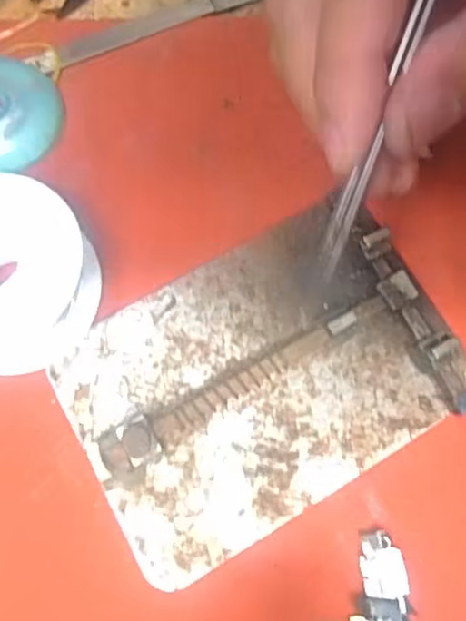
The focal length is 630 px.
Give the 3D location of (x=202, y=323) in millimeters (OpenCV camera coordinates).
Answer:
(-10, 4, 204)

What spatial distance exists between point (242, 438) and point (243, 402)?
11 mm

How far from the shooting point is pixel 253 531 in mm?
191

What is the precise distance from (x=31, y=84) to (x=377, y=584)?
0.195 meters

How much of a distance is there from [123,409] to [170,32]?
0.459 ft

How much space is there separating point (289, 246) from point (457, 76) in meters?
0.084

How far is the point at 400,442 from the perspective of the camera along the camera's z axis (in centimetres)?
19.8

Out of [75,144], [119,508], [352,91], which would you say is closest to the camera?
[352,91]

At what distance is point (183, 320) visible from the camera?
203 mm

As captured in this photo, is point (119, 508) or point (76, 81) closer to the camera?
point (119, 508)

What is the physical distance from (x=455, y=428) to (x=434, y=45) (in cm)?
11.8

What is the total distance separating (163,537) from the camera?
0.622 ft

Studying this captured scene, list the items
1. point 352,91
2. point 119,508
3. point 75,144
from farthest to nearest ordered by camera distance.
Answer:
point 75,144 > point 119,508 > point 352,91

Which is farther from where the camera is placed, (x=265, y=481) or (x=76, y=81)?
(x=76, y=81)

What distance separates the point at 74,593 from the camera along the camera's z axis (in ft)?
0.619

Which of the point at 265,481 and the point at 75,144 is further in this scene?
the point at 75,144

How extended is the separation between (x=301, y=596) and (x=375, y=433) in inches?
2.03

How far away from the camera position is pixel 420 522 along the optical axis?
0.195 metres

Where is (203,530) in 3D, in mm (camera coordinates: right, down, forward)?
(-9, 64, 190)

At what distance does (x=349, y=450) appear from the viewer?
0.645ft

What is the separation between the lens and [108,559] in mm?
191

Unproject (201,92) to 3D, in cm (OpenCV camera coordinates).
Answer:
(-1.2, -8.1, 22.5)

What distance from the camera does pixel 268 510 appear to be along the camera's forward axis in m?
0.192
